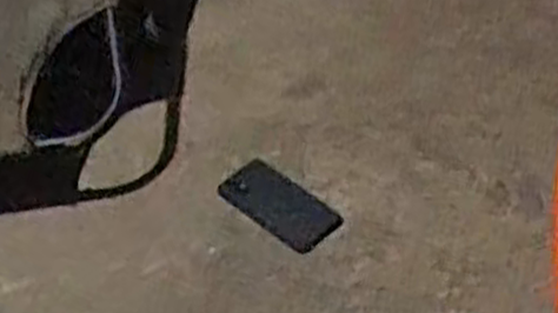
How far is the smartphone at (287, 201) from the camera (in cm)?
107.1
